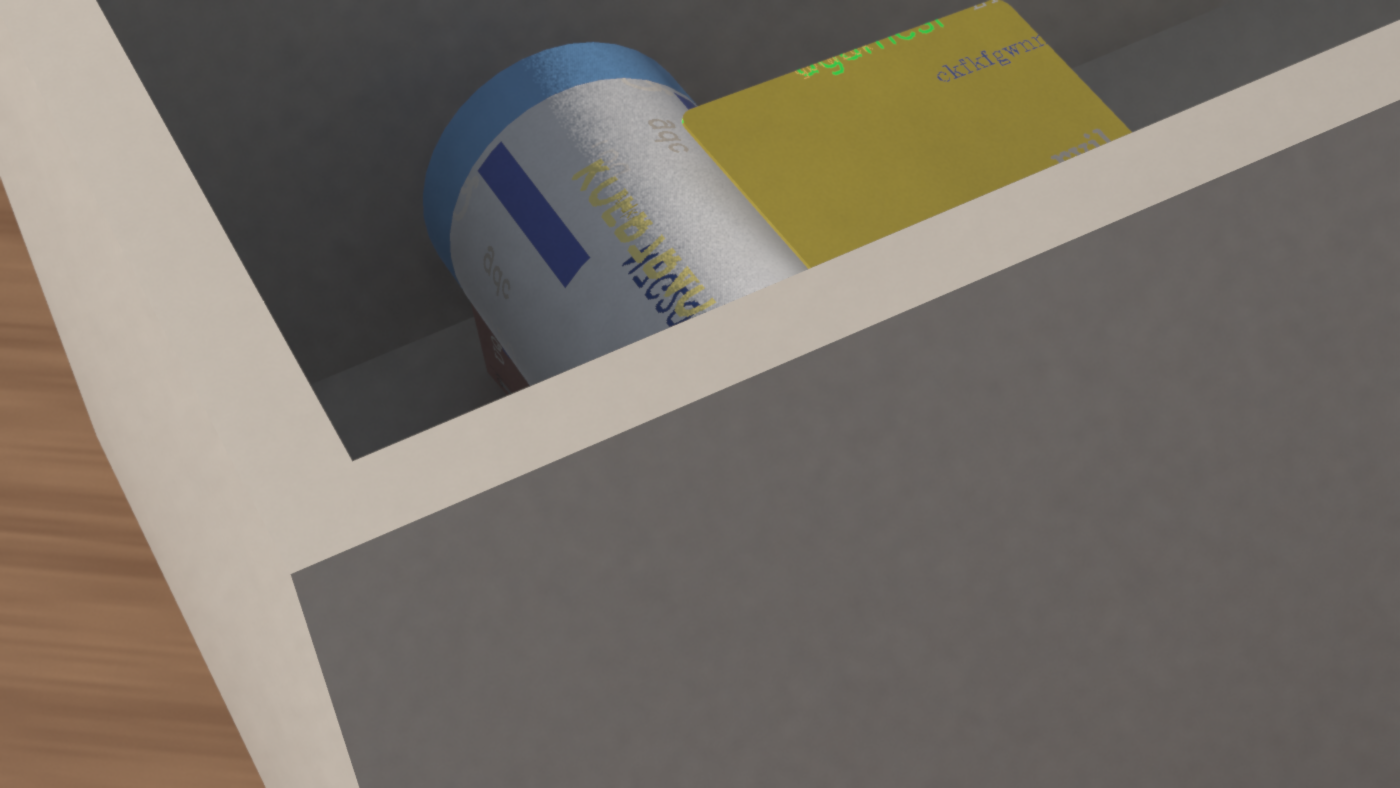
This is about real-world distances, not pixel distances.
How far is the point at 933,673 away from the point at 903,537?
33mm

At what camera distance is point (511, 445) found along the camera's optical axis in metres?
0.434

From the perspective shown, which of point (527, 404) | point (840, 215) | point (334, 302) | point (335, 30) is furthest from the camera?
point (334, 302)

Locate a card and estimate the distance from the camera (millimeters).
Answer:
(901, 129), 644 millimeters

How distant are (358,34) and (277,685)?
0.675 ft

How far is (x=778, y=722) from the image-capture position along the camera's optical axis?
0.489 m

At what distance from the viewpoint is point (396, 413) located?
29.23 inches

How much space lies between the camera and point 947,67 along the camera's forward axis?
2.162 feet

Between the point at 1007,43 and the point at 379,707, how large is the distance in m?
0.269

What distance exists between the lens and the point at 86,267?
1.820ft

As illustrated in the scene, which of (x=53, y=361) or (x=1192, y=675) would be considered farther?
(x=53, y=361)

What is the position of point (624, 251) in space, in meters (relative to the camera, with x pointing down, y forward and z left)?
(-0.027, 0.623, 0.014)

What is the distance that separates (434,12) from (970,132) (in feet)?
0.403

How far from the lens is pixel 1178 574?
1.670 feet

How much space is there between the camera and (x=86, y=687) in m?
0.703

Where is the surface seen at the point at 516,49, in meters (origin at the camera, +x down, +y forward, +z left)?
(-0.074, 0.715, 0.039)

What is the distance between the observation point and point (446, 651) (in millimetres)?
446
